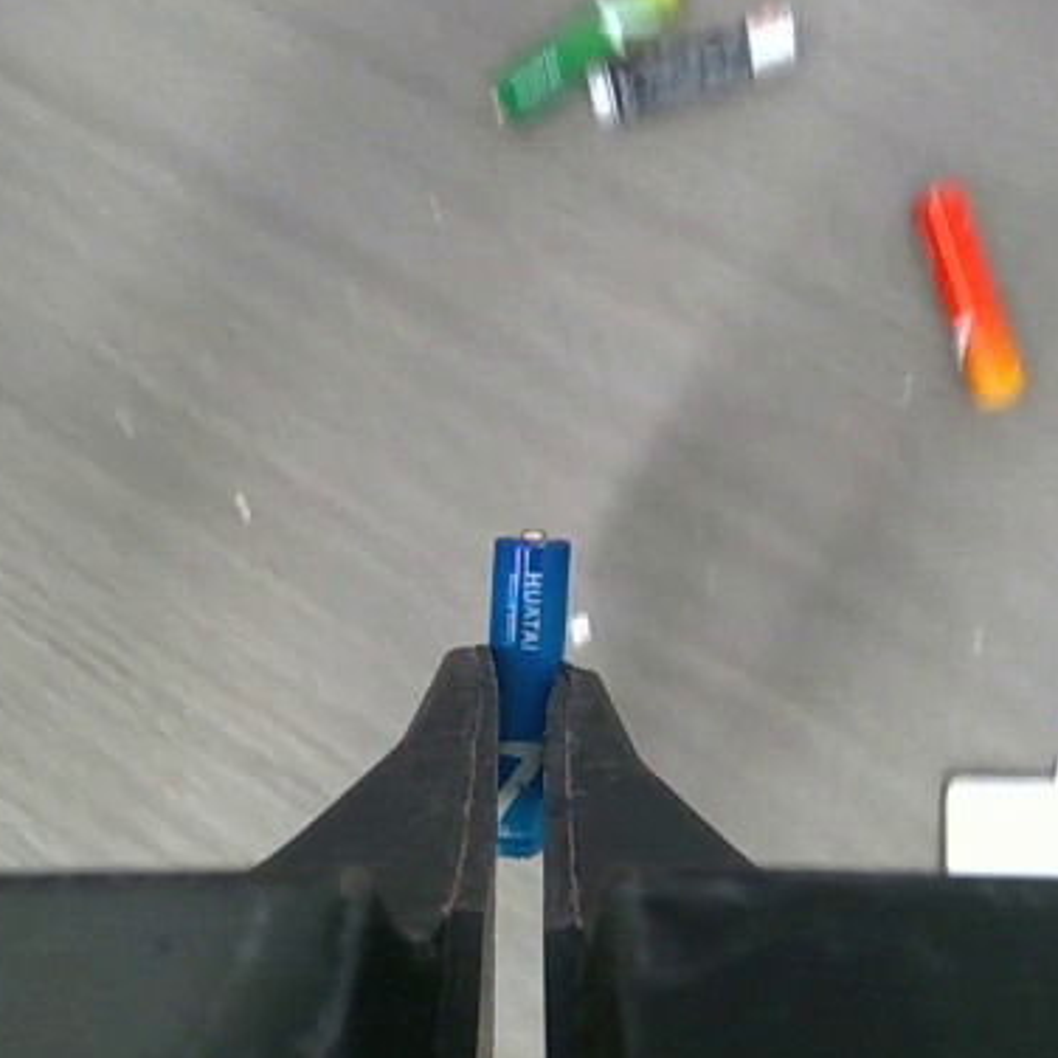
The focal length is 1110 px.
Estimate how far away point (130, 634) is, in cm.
25.1
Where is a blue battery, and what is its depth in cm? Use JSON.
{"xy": [527, 623], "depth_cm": 14.1}
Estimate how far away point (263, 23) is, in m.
0.24
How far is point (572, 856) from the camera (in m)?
0.08
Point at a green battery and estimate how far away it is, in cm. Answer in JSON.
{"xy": [640, 9], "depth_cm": 21.9}
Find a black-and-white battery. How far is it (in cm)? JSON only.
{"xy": [702, 66], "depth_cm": 21.9}
